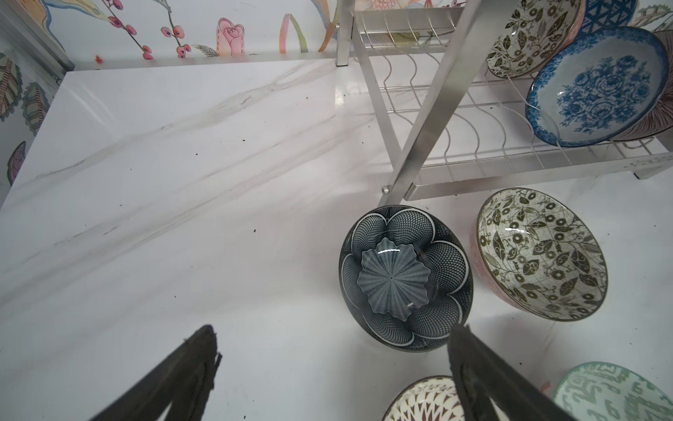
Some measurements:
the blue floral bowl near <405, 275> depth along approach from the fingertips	13 centimetres
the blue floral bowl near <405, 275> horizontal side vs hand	Right
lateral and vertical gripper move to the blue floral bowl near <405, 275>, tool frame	Right: 8 centimetres; down: 8 centimetres
